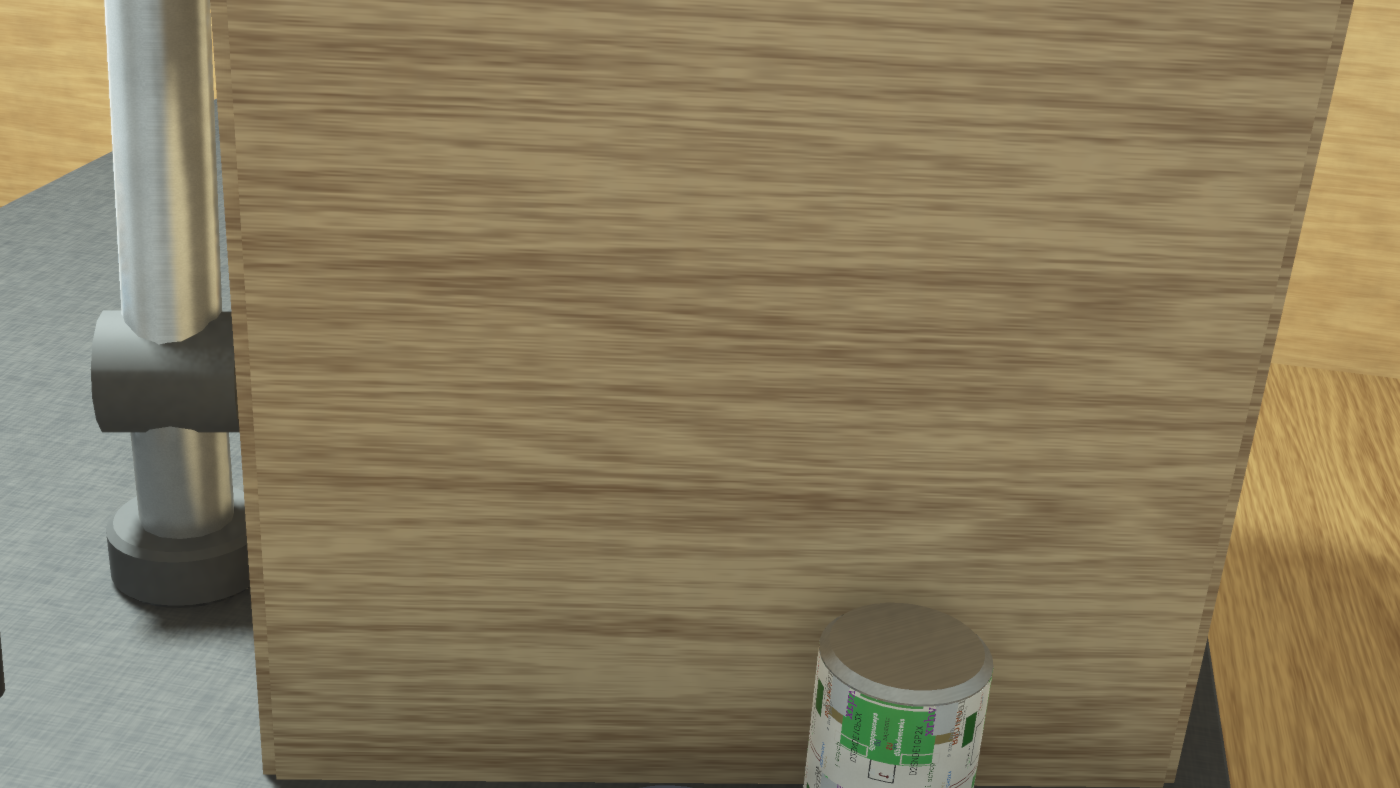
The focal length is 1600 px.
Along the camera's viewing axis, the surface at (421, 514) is 0.690 meters out.
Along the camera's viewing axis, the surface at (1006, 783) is 0.772 meters out.
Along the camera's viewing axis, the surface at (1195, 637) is 0.742 meters out.
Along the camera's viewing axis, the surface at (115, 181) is 0.816 meters out.
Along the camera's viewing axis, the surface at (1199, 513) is 0.714 meters out.
